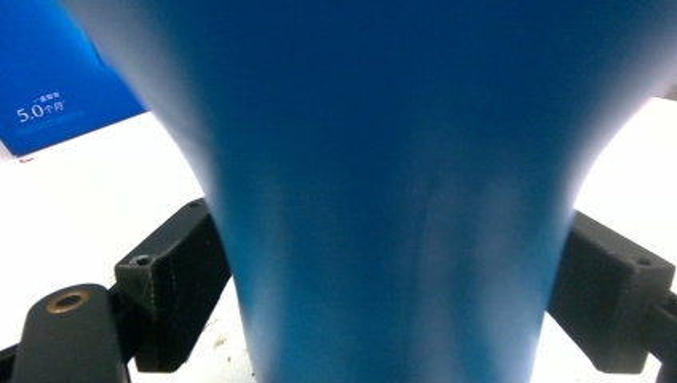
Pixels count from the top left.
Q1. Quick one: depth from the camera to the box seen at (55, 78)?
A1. Roughly 0.281m

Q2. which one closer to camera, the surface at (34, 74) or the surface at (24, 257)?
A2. The surface at (24, 257)

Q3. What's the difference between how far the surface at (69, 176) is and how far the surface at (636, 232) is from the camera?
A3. Roughly 0.086m

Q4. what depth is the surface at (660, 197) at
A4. Roughly 0.191m

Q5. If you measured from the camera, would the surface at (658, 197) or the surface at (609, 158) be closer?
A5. The surface at (658, 197)

